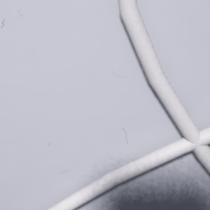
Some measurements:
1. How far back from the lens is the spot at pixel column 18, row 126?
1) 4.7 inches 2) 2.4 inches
1
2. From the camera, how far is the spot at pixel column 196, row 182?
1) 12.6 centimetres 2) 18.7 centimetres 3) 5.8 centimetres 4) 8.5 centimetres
1
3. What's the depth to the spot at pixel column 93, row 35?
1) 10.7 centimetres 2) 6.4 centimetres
1
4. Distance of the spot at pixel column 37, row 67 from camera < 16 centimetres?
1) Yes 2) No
1
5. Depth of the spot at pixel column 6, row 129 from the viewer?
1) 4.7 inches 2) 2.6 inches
1
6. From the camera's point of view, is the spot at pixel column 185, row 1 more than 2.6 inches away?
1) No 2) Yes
2
